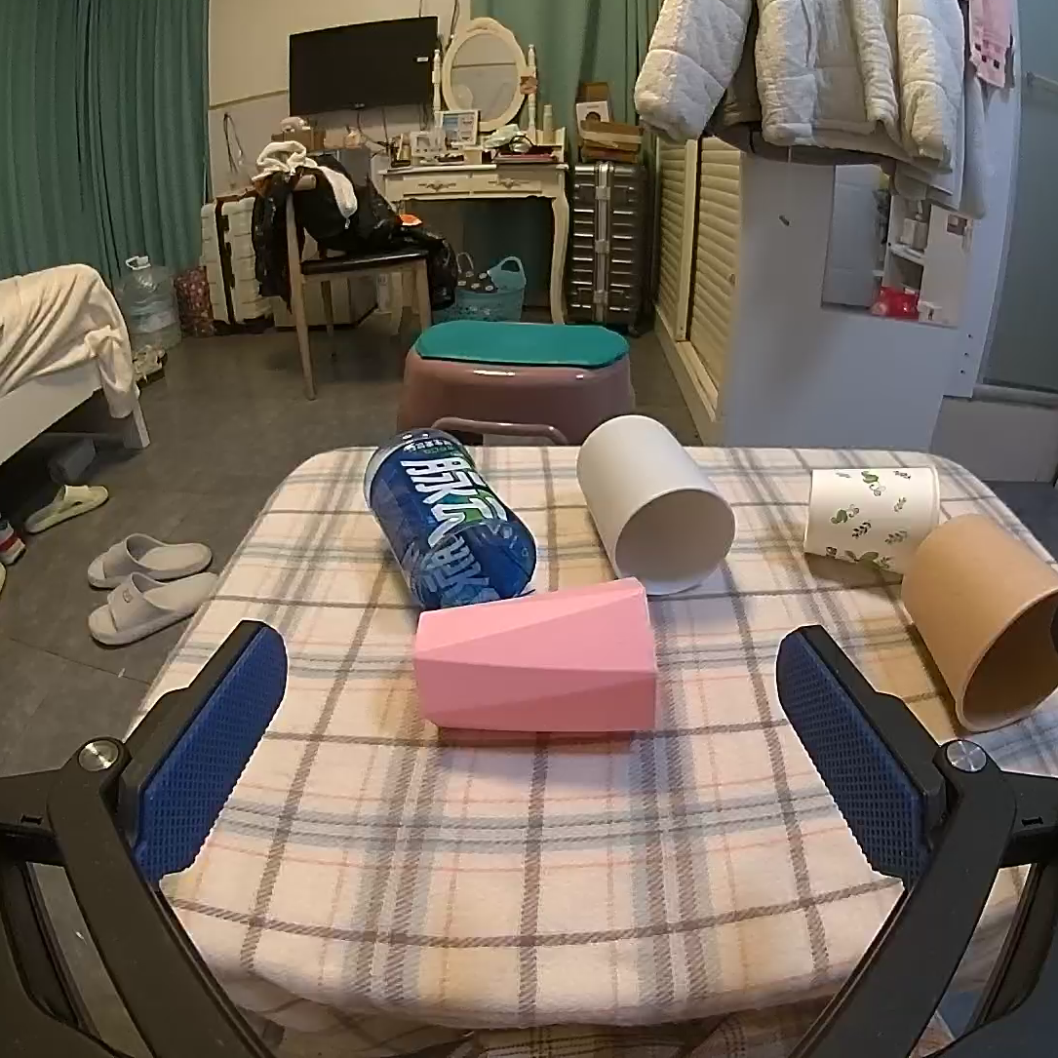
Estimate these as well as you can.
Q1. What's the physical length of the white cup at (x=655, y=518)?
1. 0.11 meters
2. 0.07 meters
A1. 1. 0.11 meters

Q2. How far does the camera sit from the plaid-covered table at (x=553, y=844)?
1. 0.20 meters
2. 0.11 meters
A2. 1. 0.20 meters

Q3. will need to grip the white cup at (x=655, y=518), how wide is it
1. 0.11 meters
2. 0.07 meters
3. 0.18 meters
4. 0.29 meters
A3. 2. 0.07 meters

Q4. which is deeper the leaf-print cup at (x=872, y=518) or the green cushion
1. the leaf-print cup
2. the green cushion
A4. 2. the green cushion

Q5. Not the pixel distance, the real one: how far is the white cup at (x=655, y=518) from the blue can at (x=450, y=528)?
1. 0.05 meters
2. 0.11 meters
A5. 2. 0.11 meters

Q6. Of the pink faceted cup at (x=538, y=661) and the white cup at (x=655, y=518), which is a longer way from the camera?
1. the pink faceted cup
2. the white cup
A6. 2. the white cup

